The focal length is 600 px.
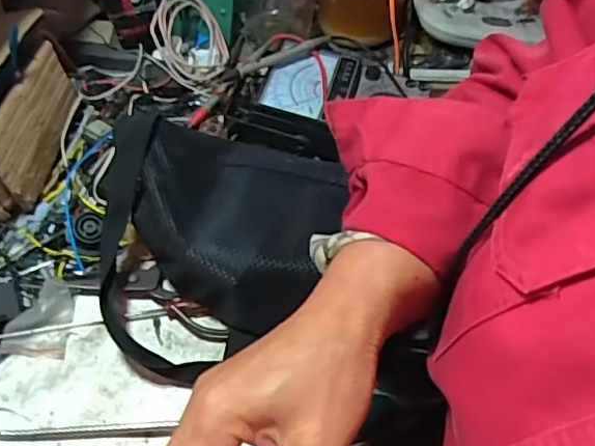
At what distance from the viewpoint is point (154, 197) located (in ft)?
1.452

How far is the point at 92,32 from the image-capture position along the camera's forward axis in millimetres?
626

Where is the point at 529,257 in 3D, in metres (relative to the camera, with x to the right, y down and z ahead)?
(0.089, 0.013, 0.246)

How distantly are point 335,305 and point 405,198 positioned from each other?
0.070 metres

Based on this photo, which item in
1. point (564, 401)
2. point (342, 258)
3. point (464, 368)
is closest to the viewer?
point (564, 401)

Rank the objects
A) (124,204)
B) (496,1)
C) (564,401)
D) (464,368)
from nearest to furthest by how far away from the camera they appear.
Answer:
(564,401) → (464,368) → (124,204) → (496,1)

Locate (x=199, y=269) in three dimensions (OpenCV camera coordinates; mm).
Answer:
(-72, 34, 436)

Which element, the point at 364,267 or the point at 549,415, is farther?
the point at 364,267

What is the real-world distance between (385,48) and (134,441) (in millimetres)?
483

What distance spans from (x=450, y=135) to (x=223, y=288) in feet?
0.649

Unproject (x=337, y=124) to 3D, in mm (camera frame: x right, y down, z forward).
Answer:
(25, -63, 392)

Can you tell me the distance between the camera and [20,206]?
0.499 metres

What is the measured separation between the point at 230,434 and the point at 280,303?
0.615ft

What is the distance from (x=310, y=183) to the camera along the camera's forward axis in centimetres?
48.2

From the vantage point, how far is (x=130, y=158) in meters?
0.438

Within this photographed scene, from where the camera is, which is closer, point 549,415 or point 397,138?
point 549,415

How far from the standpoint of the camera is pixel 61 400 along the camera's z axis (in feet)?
1.421

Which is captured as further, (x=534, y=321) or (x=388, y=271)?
(x=388, y=271)

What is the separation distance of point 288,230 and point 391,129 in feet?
0.470

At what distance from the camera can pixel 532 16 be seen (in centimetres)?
67.8

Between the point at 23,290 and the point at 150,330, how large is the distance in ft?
0.364

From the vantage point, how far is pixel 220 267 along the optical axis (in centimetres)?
43.6

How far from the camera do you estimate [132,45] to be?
61.4 cm
